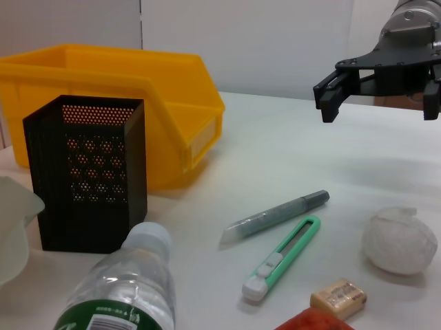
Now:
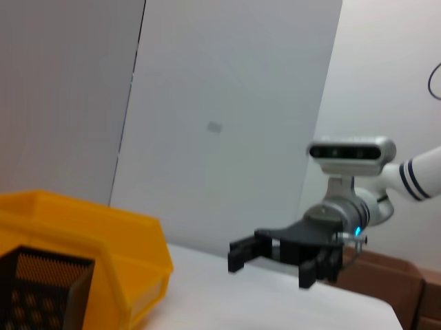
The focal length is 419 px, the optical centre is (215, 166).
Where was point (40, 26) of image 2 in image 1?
out of view
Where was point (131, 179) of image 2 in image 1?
[160, 24]
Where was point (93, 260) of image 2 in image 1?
[141, 101]
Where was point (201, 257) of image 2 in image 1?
[248, 98]
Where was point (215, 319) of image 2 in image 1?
[274, 152]
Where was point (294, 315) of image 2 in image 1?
[355, 139]
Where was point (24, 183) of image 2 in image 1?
[49, 39]
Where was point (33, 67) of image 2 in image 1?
out of view
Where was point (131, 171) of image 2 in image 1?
[158, 15]
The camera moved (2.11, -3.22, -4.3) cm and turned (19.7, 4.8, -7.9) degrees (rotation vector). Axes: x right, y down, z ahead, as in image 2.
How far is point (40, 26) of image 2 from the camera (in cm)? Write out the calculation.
Match in image 1: out of view, so can't triangulate
Depth ≈ 61.4 cm
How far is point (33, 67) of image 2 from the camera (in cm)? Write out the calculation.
Match in image 1: out of view, so can't triangulate
Depth ≈ 61.6 cm
